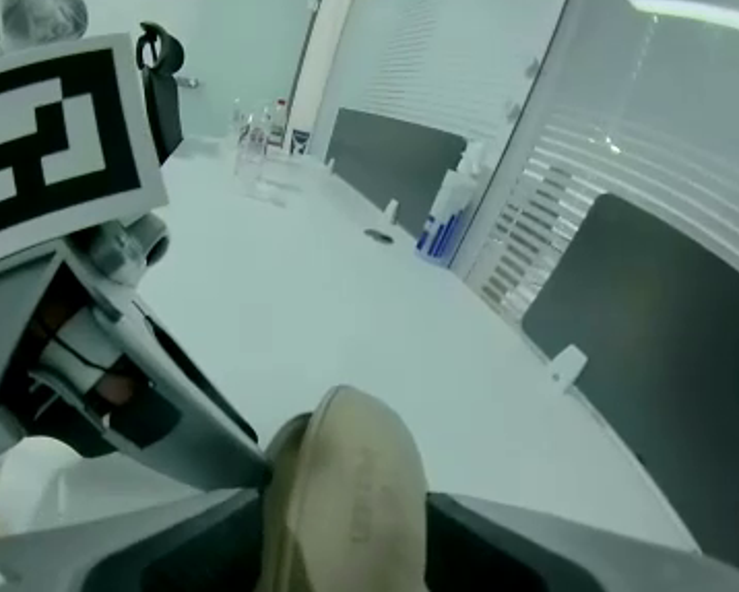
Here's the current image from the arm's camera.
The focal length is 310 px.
the surface at <593, 322> camera distance (centimeters) = 37.7
the surface at <296, 176> range from camera (centimeters) = 99.6
the surface at <91, 178> distance to camera (centimeters) = 6.1
closer: the surface at <527, 502> or the surface at <382, 227> = surface at <527, 502>
range to the surface at <430, 126> (centimeters) = 72.0
Euclidean distance the surface at <593, 322> to the surface at <296, 176> (centimeters) = 92.6
the surface at <622, 359> distance from lens (centimeters) = 33.6
